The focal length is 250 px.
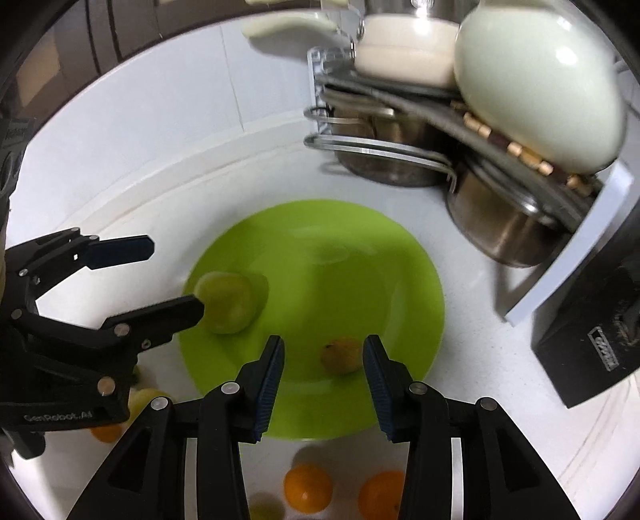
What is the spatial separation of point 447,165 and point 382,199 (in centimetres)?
9.2

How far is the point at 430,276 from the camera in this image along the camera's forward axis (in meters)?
0.192

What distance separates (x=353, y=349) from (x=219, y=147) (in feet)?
1.198

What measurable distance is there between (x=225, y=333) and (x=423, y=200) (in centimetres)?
26.4

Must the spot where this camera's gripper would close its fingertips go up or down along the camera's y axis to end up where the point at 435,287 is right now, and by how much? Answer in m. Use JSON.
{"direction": "up", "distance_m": 0.027}

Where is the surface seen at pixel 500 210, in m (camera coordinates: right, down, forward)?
(0.164, -0.060, 0.180)

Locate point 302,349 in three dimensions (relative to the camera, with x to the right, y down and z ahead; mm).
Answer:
(-16, 56, 181)

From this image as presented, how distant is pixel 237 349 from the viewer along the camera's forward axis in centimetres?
18.1

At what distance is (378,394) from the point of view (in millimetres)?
85

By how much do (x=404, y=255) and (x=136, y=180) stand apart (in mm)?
424

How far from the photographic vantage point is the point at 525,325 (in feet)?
0.576

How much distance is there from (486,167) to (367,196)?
0.150m

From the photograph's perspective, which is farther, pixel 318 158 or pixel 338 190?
pixel 318 158

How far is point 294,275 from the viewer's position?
0.221 m

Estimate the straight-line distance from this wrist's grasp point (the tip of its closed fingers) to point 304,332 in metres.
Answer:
0.063

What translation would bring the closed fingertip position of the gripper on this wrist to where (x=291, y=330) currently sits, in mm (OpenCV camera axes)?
(-27, 7, 62)

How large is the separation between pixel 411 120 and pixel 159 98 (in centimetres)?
35.3

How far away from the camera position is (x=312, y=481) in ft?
0.353

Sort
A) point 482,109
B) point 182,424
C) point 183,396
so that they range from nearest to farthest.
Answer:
point 182,424
point 482,109
point 183,396

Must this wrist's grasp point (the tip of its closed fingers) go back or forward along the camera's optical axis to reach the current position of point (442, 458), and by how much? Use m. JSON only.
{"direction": "back", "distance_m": 0.085}

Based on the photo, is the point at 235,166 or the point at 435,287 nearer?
the point at 435,287

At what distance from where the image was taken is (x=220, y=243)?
23.2 centimetres

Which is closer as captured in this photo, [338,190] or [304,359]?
[304,359]

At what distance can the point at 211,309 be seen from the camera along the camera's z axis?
0.161m

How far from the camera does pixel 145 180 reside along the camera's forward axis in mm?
310

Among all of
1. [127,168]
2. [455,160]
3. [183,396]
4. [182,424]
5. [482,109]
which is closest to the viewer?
[182,424]

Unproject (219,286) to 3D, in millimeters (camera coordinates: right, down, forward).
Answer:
(-73, 8, 164)
